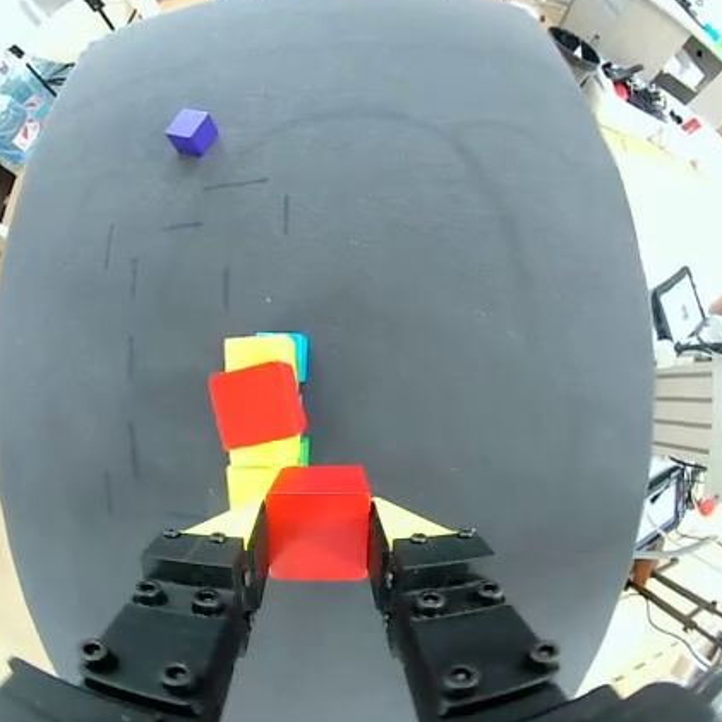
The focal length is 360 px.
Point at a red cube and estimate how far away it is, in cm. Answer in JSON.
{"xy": [256, 400], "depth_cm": 13.3}
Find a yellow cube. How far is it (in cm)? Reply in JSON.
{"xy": [244, 350], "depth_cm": 16.6}
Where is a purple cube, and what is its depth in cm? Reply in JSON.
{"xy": [191, 131], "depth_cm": 23.9}
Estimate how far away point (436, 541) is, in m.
0.076
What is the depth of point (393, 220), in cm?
25.3
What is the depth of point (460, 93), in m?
0.255
